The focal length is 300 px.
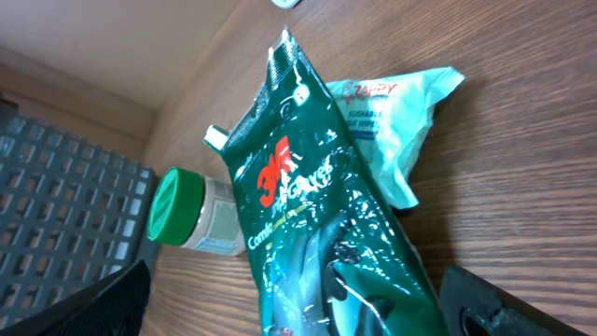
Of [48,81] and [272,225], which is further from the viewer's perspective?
[48,81]

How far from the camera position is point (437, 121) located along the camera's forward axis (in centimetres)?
17.5

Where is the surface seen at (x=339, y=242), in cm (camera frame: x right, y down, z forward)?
(2.3, 4.0, 16.3)

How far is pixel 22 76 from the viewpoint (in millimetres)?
832

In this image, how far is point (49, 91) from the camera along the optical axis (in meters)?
0.859

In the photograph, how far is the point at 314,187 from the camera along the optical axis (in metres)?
0.181

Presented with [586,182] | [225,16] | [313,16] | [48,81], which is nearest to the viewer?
[586,182]

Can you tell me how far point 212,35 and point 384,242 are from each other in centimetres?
69.7

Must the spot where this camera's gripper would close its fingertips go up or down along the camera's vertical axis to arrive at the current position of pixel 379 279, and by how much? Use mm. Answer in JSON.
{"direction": "down", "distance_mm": 19}

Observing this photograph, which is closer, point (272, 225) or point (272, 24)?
point (272, 225)

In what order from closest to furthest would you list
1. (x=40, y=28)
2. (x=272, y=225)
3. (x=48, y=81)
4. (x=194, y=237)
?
(x=272, y=225) → (x=194, y=237) → (x=40, y=28) → (x=48, y=81)

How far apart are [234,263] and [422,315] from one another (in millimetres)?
207

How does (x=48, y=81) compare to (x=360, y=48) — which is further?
(x=48, y=81)

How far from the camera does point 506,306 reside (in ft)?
0.219

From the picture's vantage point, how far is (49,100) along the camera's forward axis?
854 mm

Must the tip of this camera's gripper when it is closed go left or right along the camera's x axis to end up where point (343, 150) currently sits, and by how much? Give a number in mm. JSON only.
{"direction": "right", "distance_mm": 27}

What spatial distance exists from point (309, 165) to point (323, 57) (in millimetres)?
156

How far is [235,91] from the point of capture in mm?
466

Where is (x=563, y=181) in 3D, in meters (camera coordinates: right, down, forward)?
(0.108, 0.006, 0.121)

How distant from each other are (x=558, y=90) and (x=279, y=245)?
0.167m

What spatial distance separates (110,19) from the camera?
0.685m

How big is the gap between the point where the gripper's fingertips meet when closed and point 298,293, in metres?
0.089

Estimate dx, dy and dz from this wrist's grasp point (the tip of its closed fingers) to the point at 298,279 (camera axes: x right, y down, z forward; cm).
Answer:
(0.2, 3.1, 8.3)

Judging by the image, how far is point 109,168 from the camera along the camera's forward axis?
486mm

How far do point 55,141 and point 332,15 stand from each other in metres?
0.430

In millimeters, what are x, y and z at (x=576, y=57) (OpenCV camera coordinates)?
(123, -48, 132)

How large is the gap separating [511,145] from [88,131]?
103.6cm
